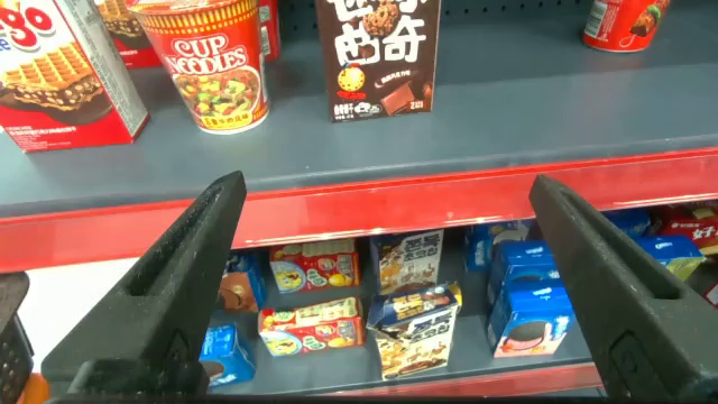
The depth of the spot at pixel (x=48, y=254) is 26.4cm.
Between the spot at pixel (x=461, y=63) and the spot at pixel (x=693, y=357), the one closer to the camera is the spot at pixel (x=693, y=357).
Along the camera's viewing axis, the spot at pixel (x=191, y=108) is 30.7cm out.
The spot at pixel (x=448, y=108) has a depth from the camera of 33.4cm.
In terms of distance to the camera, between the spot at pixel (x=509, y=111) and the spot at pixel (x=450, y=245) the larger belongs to the spot at pixel (x=450, y=245).
